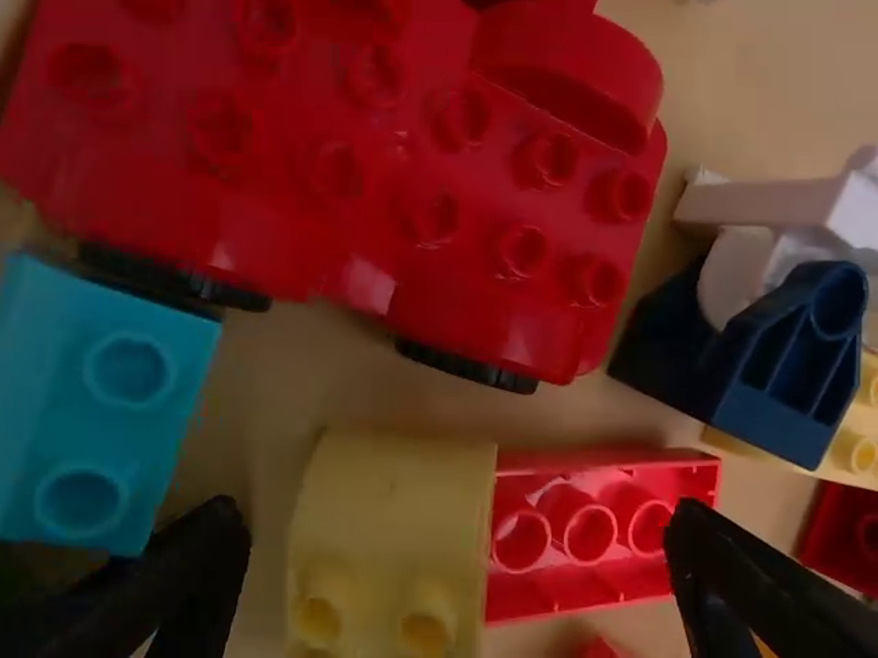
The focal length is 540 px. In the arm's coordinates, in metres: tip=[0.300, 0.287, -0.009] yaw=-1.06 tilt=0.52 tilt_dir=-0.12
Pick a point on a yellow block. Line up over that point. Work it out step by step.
Yellow block: at (388, 531)
Where the gripper would land: (453, 528)
Offset right in the image ≈ -0.013 m
Offset up in the image ≈ 0.003 m
Image right, in the arm's axes = (cos(yaw), sin(yaw)) = (cos(-1.06), sin(-1.06)) = (0.489, -0.872)
Image up, in the arm's axes = (-sin(yaw), cos(yaw)) = (0.872, 0.489)
Move = offset right × image right + offset up × image up = -0.013 × (0.489, -0.872) + 0.003 × (0.872, 0.489) = (-0.004, 0.013) m
Goal = tip + move = (0.300, 0.287) + (-0.004, 0.013) = (0.296, 0.300) m
Distance to move = √((-0.004)² + 0.013²) = 0.014 m
Already lined up (within 0.02 m)? 0.014 < 0.02, so yes
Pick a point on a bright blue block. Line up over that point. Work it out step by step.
Bright blue block: at (104, 366)
Where the gripper would land: (453, 528)
Offset right in the image ≈ -0.050 m
Offset up in the image ≈ 0.031 m
Image right, in the arm's axes = (cos(yaw), sin(yaw)) = (cos(-1.06), sin(-1.06)) = (0.489, -0.872)
Image up, in the arm's axes = (-sin(yaw), cos(yaw)) = (0.872, 0.489)
Move = offset right × image right + offset up × image up = -0.050 × (0.489, -0.872) + 0.031 × (0.872, 0.489) = (0.003, 0.059) m
Goal = tip + move = (0.300, 0.287) + (0.003, 0.059) = (0.303, 0.346) m
Distance to move = √(0.003² + 0.059²) = 0.059 m
Already lined up (within 0.02 m)? 0.059 ≥ 0.02, so no
